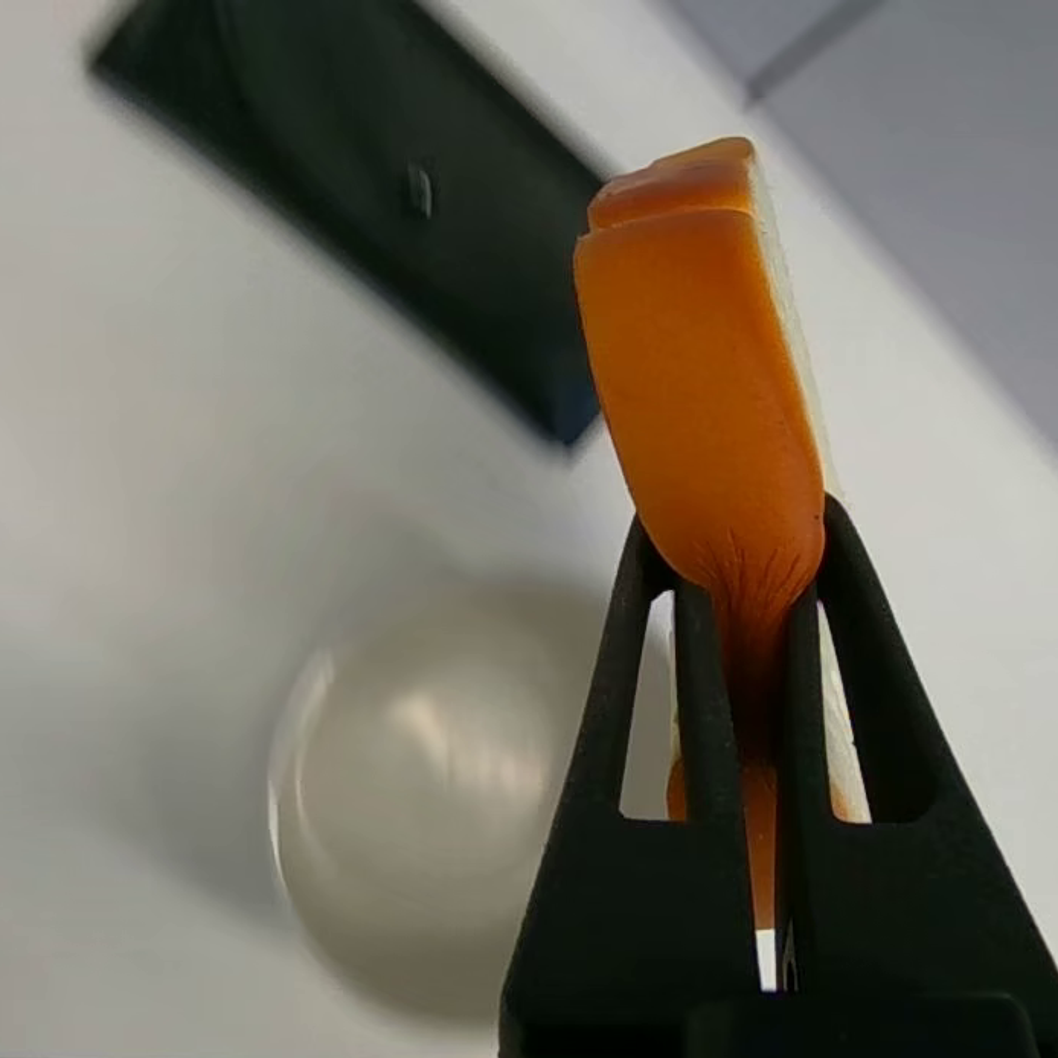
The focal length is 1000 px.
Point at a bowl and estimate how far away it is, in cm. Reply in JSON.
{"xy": [423, 801], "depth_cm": 28.5}
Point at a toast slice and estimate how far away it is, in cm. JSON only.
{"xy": [706, 383], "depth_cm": 11.0}
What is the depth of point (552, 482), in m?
0.329
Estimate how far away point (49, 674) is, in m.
0.252
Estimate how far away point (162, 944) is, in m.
0.259
